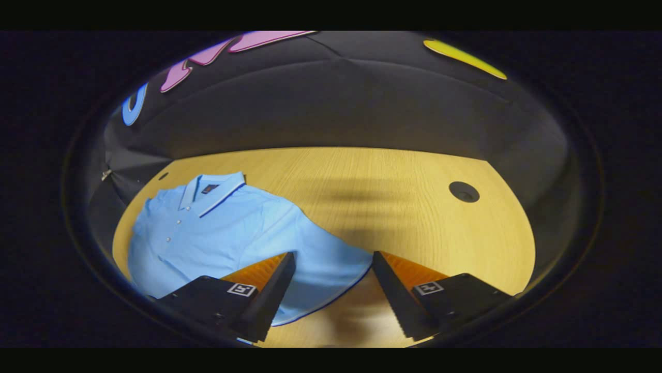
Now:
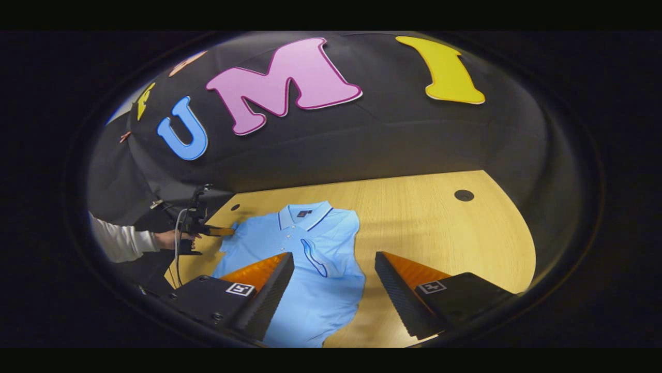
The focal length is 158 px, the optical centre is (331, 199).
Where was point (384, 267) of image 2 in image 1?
on the gripper
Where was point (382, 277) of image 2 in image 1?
on the gripper
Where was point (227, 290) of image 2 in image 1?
on the gripper
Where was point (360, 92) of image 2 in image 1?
out of view
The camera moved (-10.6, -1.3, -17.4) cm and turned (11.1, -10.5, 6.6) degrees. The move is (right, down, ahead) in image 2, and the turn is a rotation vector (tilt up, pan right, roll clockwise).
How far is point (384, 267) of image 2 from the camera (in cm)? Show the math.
Same point in image 1: it moves with the camera, so can't triangulate
Estimated depth ≈ 11.7 cm
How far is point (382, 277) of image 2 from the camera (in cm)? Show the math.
Same point in image 1: it moves with the camera, so can't triangulate
Estimated depth ≈ 11.5 cm
